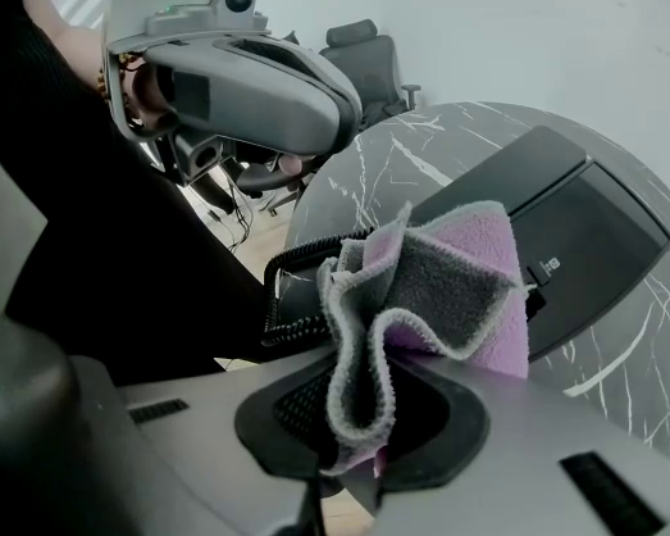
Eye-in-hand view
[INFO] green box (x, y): Not in frame.
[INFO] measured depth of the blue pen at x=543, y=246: No blue pen in this image.
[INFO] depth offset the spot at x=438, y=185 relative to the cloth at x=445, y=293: 11.7 cm.
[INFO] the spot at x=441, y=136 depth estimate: 26.7 cm.
